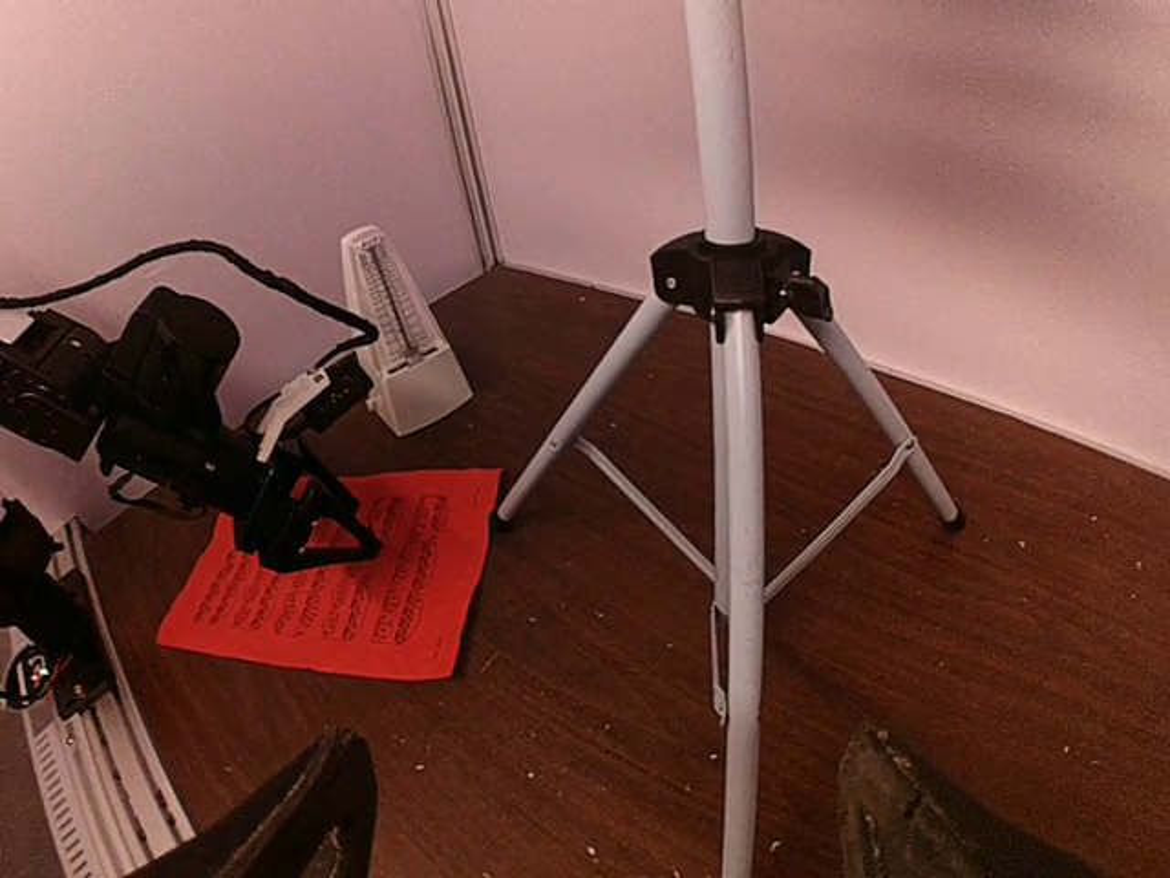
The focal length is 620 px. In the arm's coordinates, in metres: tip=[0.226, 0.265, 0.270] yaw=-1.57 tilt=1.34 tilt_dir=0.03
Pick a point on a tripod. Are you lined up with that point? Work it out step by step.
Tripod: at (732, 476)
Going straight down, the gripper lands: below the picture
Gap right in the picture: about 0.041 m
Gap up in the picture: about 0.123 m
Picture right, in the arm's axes = (cos(yaw), sin(yaw)) = (cos(-1.57), sin(-1.57)) = (0.001, -1.000)
Picture up, in the arm's axes = (-sin(yaw), cos(yaw)) = (1.000, 0.001)
Move = gap right * picture right + gap up * picture up = 0.041 * (0.001, -1.000) + 0.123 * (1.000, 0.001) = (0.123, -0.041) m
Target = tip + move = (0.226, 0.265) + (0.123, -0.041) = (0.349, 0.224) m
Distance to move = sqrt(0.123^2 + (-0.041)^2) = 0.130 m
Lined up (within 0.02 m)? 0.130 >= 0.02, so no
